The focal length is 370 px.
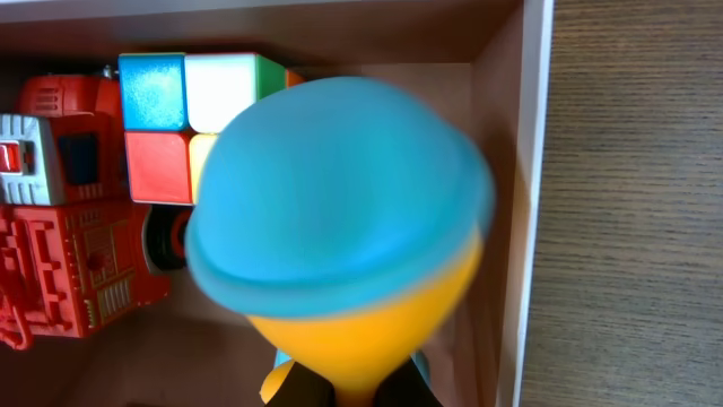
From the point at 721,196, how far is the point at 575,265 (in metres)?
0.060

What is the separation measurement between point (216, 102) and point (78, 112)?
2.15 inches

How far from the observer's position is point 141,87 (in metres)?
0.118

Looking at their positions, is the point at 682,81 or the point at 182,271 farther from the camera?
the point at 182,271

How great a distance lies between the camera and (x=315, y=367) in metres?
0.067

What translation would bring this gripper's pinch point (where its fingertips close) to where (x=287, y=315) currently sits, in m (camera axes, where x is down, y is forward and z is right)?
(-0.014, -0.029, -0.012)

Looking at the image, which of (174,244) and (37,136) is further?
(174,244)

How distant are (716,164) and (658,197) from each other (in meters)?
0.023

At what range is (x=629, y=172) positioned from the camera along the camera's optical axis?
149 millimetres

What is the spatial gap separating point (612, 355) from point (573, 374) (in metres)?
0.019

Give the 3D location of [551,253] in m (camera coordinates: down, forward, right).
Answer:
(0.023, 0.161, 0.085)

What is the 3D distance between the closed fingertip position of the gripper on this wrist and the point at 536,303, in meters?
0.109

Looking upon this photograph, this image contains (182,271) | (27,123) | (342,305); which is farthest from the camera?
(182,271)

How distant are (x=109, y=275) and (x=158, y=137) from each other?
0.195 feet

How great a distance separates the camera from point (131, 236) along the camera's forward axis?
147 millimetres

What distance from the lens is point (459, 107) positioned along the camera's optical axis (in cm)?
15.1

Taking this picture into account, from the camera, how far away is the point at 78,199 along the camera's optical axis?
0.124m

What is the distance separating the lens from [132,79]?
11.8cm

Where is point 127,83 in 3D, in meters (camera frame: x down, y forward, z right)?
(-0.039, 0.118, -0.075)

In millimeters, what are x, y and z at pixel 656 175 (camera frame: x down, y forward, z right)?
(-11, 148, 122)

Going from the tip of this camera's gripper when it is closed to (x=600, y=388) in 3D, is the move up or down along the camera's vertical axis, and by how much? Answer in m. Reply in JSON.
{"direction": "down", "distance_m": 0.052}

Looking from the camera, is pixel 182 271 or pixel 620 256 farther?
pixel 182 271

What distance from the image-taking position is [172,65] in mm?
115

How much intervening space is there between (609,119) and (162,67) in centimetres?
16.7

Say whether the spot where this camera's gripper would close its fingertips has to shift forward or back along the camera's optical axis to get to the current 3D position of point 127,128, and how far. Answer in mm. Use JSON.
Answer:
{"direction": "forward", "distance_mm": 27}

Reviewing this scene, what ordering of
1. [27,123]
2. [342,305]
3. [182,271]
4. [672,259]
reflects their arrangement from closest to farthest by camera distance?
[342,305], [27,123], [672,259], [182,271]

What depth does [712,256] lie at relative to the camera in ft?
0.492
